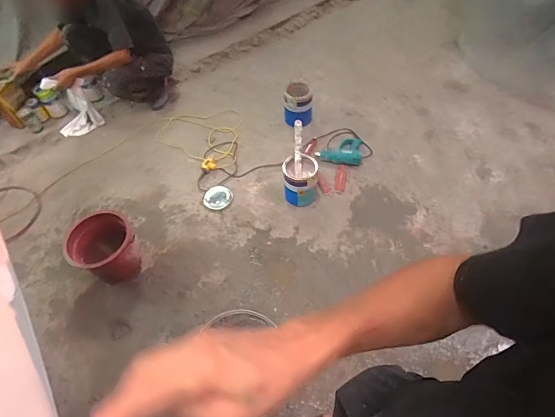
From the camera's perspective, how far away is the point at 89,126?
208.7cm

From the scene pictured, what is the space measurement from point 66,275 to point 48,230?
0.281m

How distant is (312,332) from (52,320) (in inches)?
62.74

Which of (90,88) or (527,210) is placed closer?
(527,210)

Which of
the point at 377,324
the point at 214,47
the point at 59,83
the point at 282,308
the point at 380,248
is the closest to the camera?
the point at 377,324

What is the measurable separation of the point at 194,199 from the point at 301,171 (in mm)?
555

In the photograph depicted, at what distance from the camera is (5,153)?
2003 mm

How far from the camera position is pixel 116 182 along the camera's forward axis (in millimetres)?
1893

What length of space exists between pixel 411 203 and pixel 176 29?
1.895 meters

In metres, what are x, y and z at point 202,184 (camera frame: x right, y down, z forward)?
(-0.380, -0.123, 1.860)

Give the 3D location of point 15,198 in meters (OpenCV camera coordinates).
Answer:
(-1.306, -0.050, 1.829)

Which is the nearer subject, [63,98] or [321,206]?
[321,206]

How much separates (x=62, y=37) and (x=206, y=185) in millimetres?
1052

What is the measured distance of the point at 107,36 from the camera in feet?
6.366

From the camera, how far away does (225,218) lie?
1.759 m

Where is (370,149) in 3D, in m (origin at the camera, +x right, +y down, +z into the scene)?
(0.513, -0.326, 2.035)

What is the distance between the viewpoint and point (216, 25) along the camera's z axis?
2.593 m

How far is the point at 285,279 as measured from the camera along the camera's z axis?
5.069 feet

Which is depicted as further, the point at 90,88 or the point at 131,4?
the point at 90,88

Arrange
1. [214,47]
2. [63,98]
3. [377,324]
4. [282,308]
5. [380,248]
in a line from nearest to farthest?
[377,324], [282,308], [380,248], [63,98], [214,47]

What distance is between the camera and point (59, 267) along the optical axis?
1661mm

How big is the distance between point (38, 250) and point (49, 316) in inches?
13.41

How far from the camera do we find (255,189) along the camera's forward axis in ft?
6.143
